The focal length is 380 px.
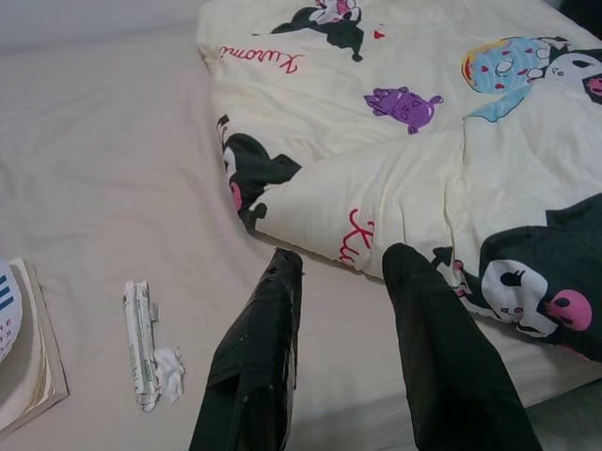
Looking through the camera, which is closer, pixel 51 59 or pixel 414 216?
pixel 414 216

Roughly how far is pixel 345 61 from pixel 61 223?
19.90 inches

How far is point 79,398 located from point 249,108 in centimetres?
42.6

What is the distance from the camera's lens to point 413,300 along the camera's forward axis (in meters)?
0.08

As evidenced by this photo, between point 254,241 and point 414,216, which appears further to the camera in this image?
point 254,241

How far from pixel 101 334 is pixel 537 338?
1.529ft

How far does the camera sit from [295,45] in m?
0.68

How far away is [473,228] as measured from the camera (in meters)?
0.37

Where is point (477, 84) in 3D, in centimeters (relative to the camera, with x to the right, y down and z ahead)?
(26.7, -22.2, 60.0)

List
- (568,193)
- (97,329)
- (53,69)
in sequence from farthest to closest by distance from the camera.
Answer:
(53,69) → (97,329) → (568,193)

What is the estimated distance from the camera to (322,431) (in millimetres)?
384

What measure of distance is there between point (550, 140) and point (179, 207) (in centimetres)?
46.0

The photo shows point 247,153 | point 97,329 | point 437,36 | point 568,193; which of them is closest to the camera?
point 568,193

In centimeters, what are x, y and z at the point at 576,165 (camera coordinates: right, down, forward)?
(27.2, -6.1, 38.8)

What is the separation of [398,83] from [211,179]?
1.086 feet

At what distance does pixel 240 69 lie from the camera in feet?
2.10

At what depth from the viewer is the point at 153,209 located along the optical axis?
0.54 m

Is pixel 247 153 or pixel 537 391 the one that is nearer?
pixel 537 391

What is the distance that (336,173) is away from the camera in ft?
1.41

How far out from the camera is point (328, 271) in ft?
1.50

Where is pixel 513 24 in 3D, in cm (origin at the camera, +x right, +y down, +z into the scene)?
(36.8, -36.0, 68.4)

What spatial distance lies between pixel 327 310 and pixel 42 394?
0.977ft

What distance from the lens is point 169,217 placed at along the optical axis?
0.53 metres
